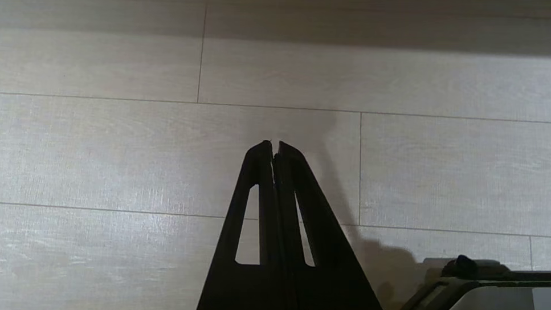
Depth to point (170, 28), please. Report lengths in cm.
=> Estimated at 67.0 cm.
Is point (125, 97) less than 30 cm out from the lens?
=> Nope.
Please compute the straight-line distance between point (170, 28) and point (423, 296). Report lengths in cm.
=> About 58.4 cm.
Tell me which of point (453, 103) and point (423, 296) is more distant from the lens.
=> I'd go with point (453, 103).
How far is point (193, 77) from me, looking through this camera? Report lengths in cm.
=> About 65.5 cm from the camera.
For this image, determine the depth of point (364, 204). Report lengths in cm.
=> It's about 63.4 cm away.
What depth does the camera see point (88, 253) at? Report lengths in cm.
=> About 58.4 cm from the camera.
